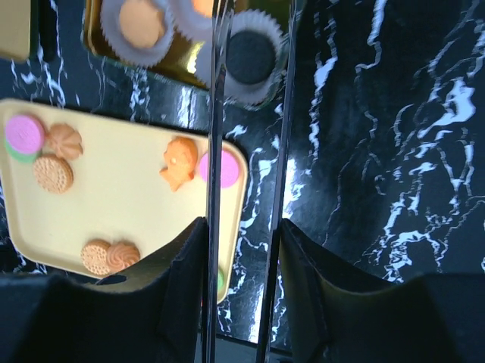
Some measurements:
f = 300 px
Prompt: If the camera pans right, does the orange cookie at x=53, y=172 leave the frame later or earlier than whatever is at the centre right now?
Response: Earlier.

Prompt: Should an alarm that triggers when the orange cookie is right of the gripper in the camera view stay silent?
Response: Yes.

